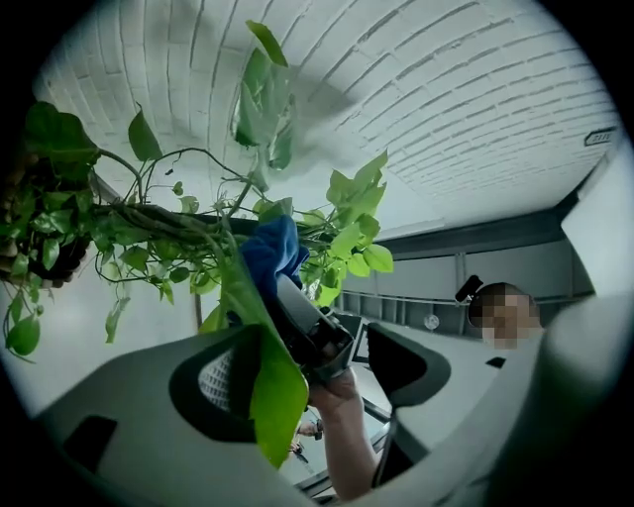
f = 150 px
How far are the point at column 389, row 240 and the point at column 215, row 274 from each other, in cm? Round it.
268

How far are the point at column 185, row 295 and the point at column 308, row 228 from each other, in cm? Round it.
457

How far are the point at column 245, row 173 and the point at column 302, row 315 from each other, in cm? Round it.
74

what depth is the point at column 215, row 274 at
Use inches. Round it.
17

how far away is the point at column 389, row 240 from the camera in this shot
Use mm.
2518

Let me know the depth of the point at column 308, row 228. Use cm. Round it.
55

